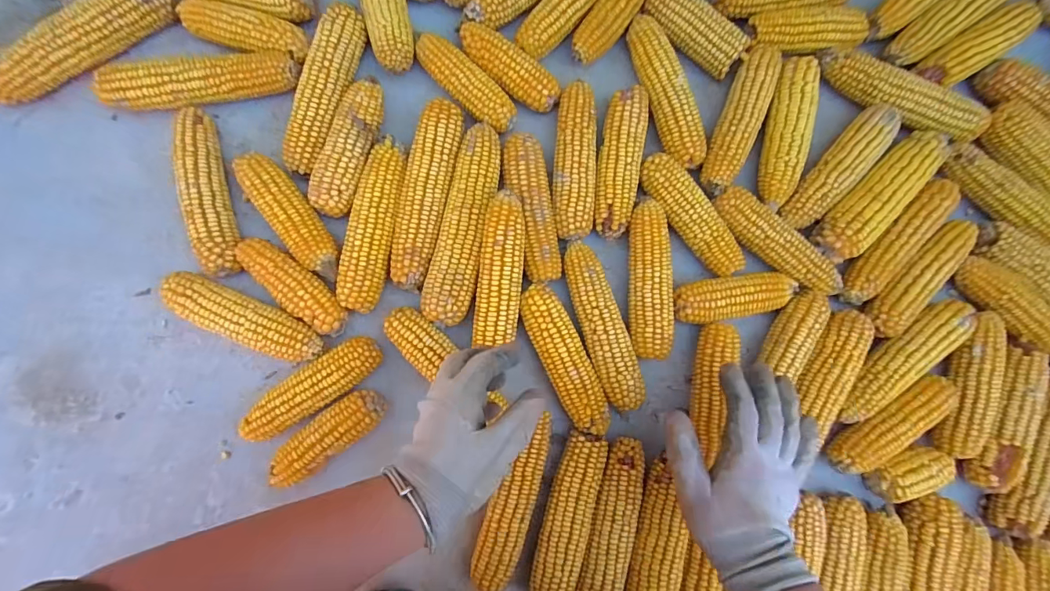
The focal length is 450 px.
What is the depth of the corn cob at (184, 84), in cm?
46.5
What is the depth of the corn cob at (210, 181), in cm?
46.0
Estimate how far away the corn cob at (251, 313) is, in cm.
44.8
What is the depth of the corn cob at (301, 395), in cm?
44.7
